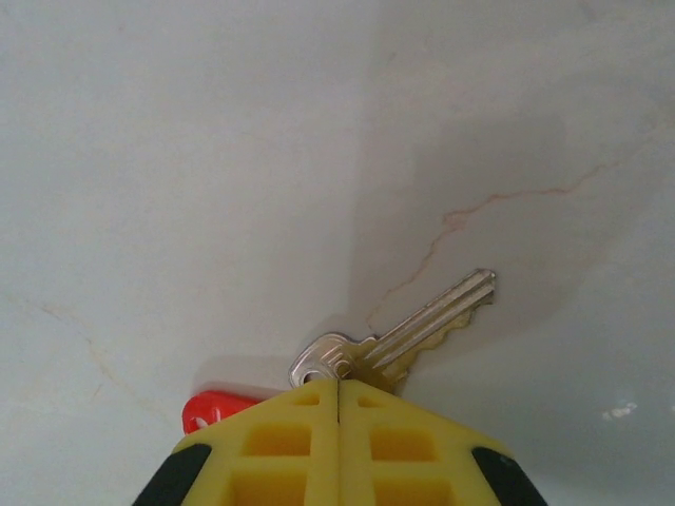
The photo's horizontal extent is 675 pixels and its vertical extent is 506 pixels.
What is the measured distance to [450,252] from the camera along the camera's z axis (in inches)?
3.36

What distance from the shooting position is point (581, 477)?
8.5cm

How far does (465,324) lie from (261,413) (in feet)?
0.147

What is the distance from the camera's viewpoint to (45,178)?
116 millimetres

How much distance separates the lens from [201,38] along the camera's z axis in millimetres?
94

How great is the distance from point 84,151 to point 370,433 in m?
0.102

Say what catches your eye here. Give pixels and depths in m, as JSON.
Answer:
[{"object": "silver key", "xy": [406, 336], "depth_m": 0.091}]

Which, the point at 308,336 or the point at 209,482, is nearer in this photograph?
the point at 209,482

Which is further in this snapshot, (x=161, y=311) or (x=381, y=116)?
(x=161, y=311)

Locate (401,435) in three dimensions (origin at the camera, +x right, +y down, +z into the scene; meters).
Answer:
(0.011, 0.032, 0.071)

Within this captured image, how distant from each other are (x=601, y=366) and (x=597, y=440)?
0.016 metres

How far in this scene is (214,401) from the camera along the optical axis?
10.8 cm

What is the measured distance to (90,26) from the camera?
0.338ft

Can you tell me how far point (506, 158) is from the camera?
0.260ft

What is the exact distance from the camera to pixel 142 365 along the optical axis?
0.383 ft

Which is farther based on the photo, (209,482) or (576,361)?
(576,361)

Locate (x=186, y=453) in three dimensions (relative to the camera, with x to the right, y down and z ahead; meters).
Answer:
(-0.022, 0.030, 0.062)

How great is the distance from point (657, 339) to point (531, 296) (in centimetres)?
2.3
